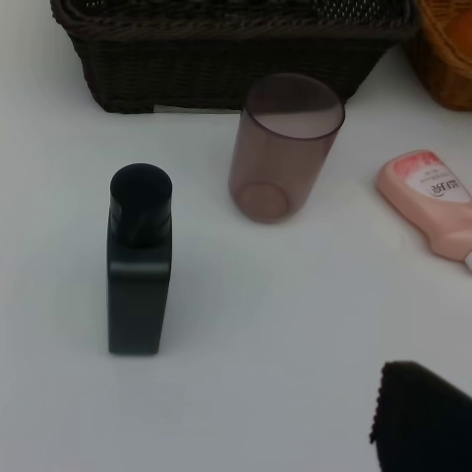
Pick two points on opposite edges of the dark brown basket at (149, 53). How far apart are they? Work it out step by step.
Actual size ≈ 24.1 cm
Opposite edges: (80, 56), (381, 56)
Size in pixels = 381 - 80 = 301 px
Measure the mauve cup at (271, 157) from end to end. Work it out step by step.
Actual size ≈ 11.2 cm
Opposite edges: (245, 214), (310, 78)
Size in pixels = sqrt((310 - 245)^2 + (214 - 78)^2) = 151 px
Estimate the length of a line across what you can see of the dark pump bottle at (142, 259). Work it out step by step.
Actual size ≈ 3.2 cm
Opposite edges: (107, 259), (170, 259)
Size in pixels = 170 - 107 = 63 px
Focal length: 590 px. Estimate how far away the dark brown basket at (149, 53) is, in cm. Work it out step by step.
Distance = focal length * actual size / size in pixels = 590 * 24.1 / 301 = 47.2 cm
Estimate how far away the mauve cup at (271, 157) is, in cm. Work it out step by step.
Distance = focal length * actual size / size in pixels = 590 * 11.2 / 151 = 43.8 cm
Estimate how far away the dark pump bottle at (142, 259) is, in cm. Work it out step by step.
Distance = focal length * actual size / size in pixels = 590 * 3.2 / 63 = 30.0 cm
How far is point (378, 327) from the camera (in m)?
0.424
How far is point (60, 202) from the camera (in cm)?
47.0
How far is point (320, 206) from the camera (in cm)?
48.8
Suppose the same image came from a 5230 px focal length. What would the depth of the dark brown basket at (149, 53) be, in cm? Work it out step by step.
Distance = focal length * actual size / size in pixels = 5230 * 24.1 / 301 = 418.7 cm
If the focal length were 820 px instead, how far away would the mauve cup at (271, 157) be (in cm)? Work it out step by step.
Distance = focal length * actual size / size in pixels = 820 * 11.2 / 151 = 60.8 cm
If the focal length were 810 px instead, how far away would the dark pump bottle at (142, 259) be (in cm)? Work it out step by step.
Distance = focal length * actual size / size in pixels = 810 * 3.2 / 63 = 41.1 cm
